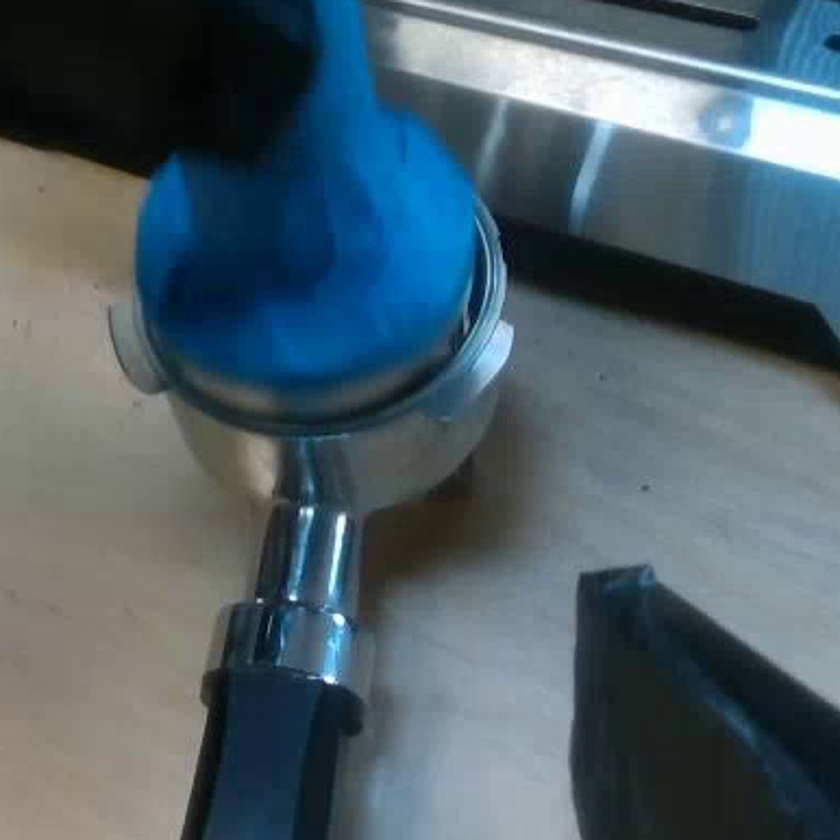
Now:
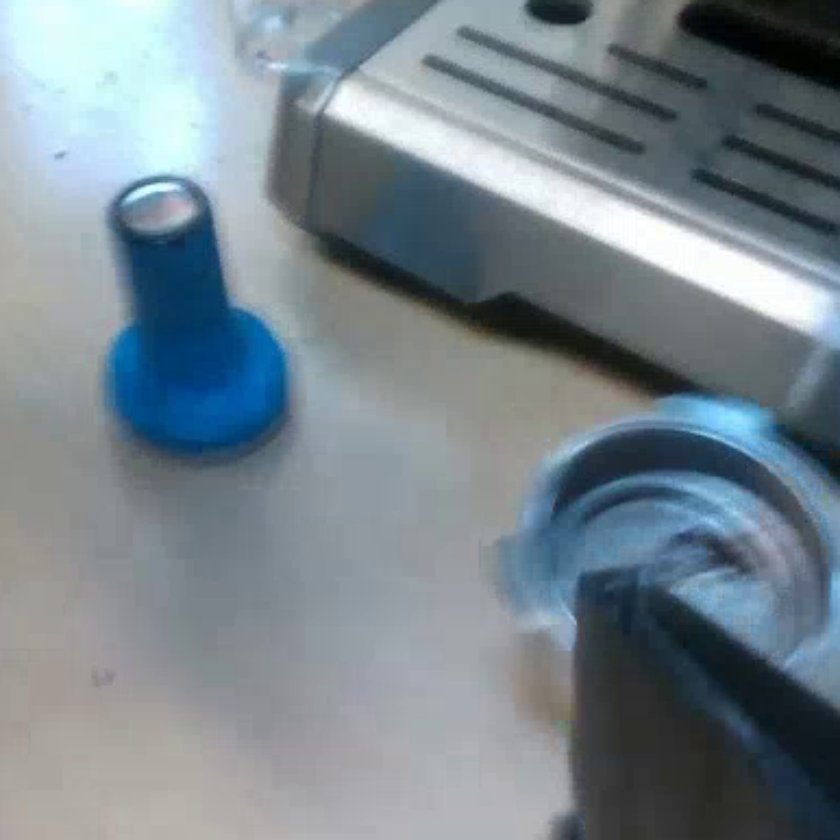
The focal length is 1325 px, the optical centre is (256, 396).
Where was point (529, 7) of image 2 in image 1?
out of view
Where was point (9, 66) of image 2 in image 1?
out of view
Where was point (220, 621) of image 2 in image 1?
out of view
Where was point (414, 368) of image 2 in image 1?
[68, 220]
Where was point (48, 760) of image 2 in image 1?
out of view
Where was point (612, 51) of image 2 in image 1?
out of view
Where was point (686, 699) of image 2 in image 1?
on the gripper
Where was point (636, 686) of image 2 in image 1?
on the gripper
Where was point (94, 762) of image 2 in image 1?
out of view
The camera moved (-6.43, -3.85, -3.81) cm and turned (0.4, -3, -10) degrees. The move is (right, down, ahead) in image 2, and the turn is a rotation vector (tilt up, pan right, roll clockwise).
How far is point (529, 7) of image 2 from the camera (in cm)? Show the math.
Match in image 1: out of view, so can't triangulate
Depth ≈ 37.2 cm
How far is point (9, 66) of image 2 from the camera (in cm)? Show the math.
Match in image 1: out of view, so can't triangulate
Depth ≈ 46.6 cm
